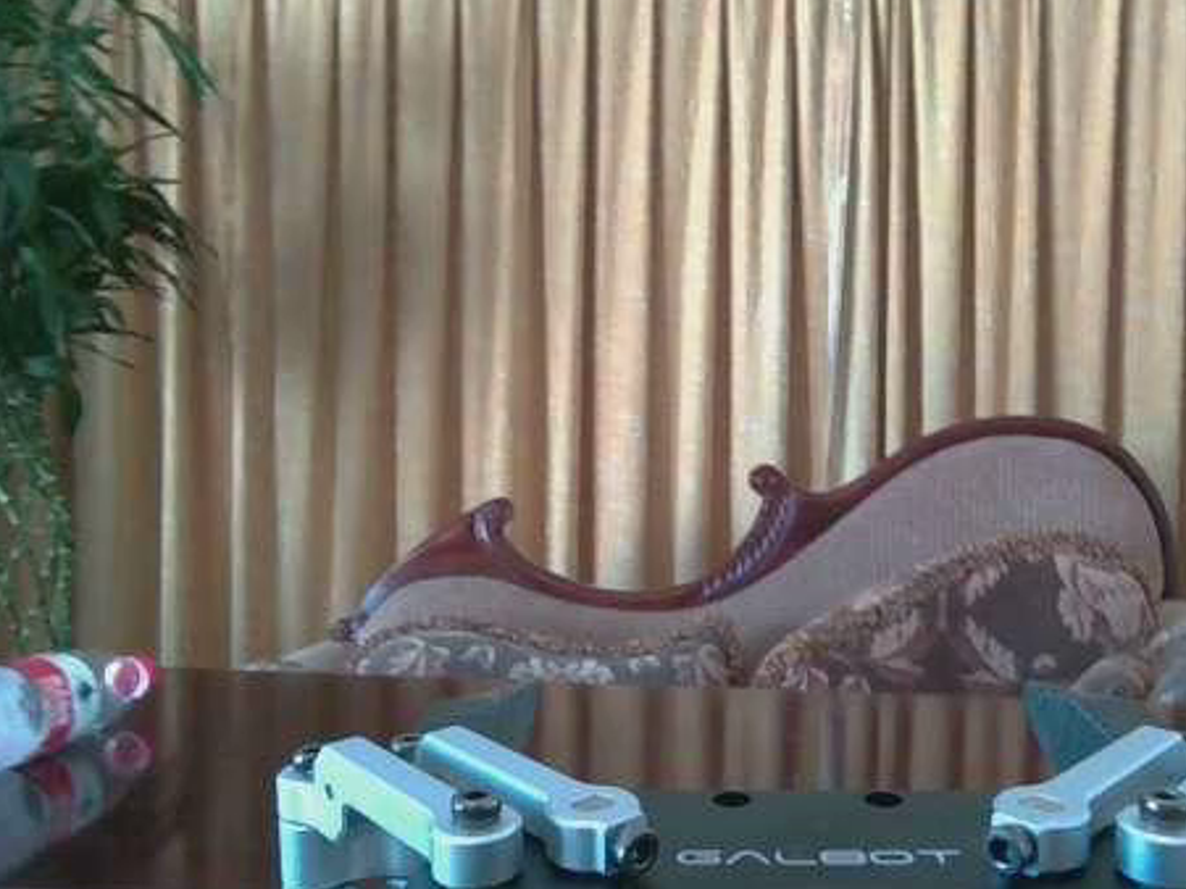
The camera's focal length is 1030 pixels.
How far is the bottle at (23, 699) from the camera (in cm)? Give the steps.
True size ≈ 6.3 cm
Opposite edges: (14, 660), (37, 752)
Size in the image = √((37 − 14)² + (752 − 660)²) = 95 px
Depth = focal length × true size / size in the image = 1030 × 6.3 / 95 = 68.3 cm
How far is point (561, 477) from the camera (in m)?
2.68
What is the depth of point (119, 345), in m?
2.73
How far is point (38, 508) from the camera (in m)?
2.10
